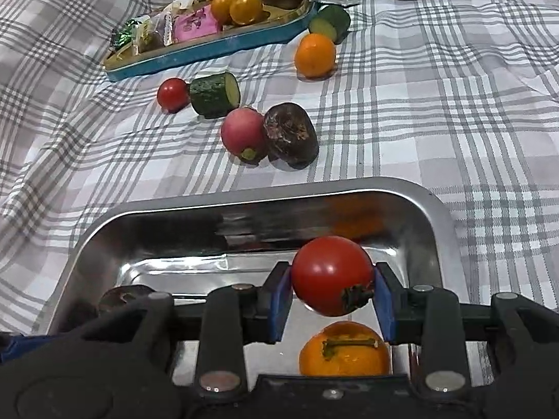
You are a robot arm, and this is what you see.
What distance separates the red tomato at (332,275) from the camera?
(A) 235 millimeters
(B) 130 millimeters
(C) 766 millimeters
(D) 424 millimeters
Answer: B
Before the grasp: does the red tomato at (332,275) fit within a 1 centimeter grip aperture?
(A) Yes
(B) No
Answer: B
